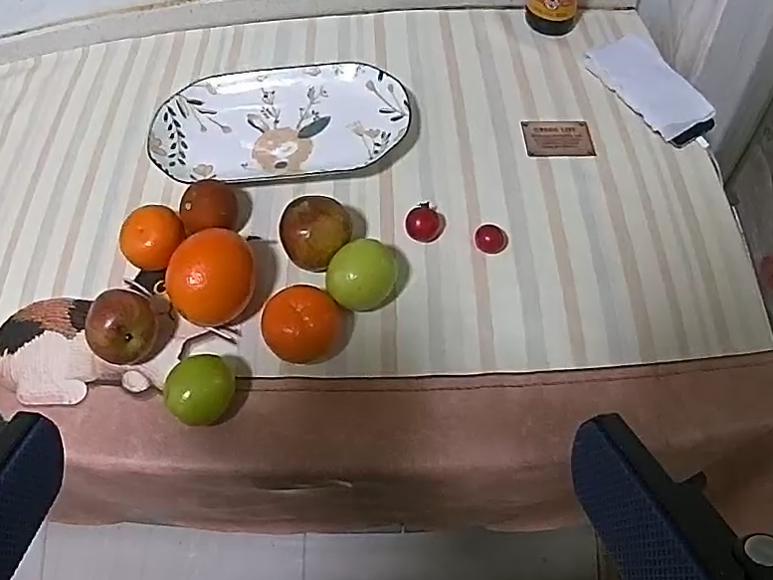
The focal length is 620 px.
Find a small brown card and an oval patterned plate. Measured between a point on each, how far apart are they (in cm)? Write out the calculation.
Small brown card: at (544, 138), depth ≈ 60.0 cm
Oval patterned plate: at (300, 120), depth ≈ 64.5 cm
Gap across the image ≈ 25.3 cm
Depth gap = 64.5 - 60.0 = 4.5 cm
Distance = √(gap across the image² + depth gap²) = √(25.3² + 4.5²) = 25.7 cm
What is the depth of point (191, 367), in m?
0.47
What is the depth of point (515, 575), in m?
1.03
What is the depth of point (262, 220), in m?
0.59
